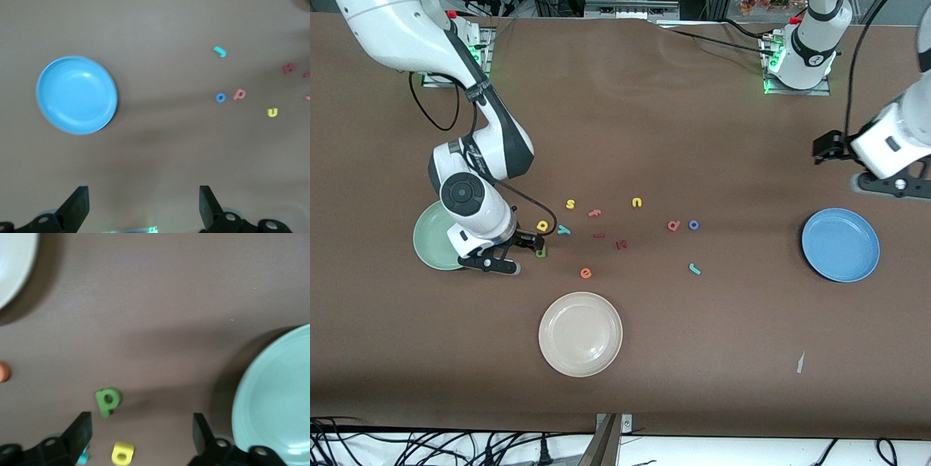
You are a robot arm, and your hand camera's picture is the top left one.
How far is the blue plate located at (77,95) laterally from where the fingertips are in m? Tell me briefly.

Approximately 0.196 metres to the left.

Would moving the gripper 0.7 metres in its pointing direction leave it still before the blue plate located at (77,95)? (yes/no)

No.

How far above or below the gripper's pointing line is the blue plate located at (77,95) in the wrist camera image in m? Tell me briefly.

Jog 0.094 metres up.

